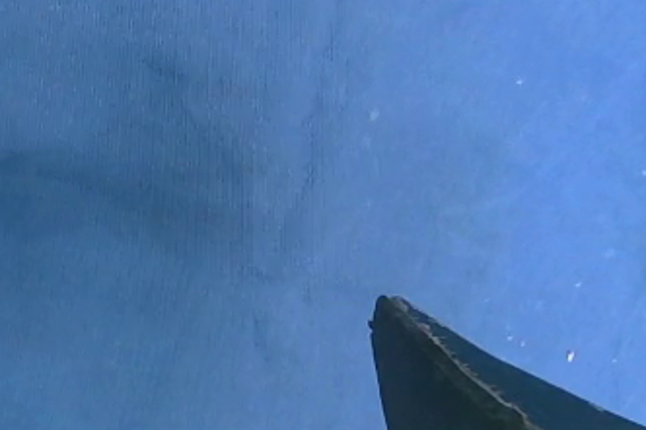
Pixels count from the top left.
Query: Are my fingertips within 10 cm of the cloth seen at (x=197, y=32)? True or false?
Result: True
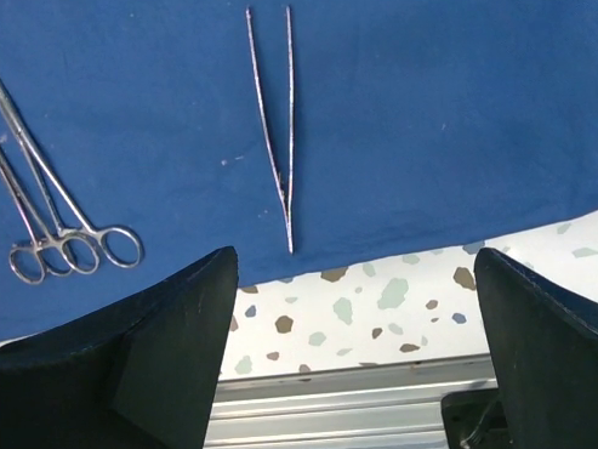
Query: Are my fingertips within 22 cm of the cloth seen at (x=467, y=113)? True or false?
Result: True
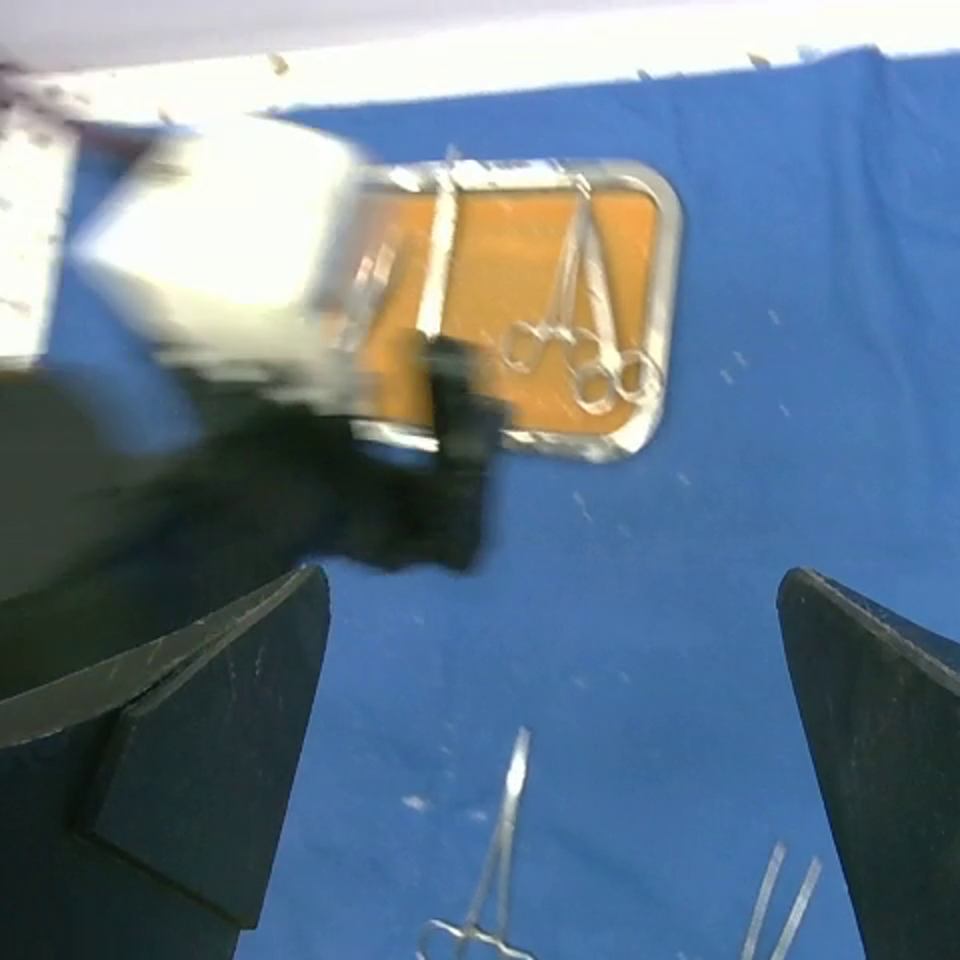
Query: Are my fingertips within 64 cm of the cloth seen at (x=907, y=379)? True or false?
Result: True
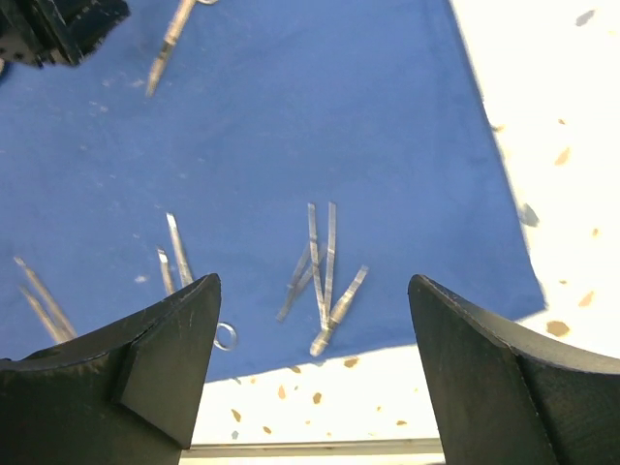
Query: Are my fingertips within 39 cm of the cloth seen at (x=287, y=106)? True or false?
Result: True
